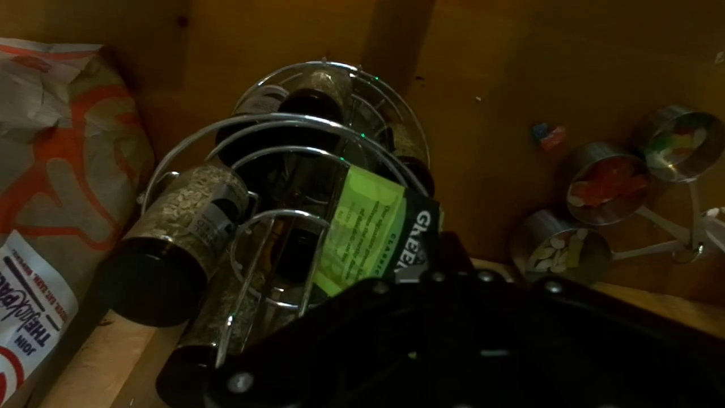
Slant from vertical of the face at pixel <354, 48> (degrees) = 90°
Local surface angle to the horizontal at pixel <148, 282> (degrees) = 5°
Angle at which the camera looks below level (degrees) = 57°
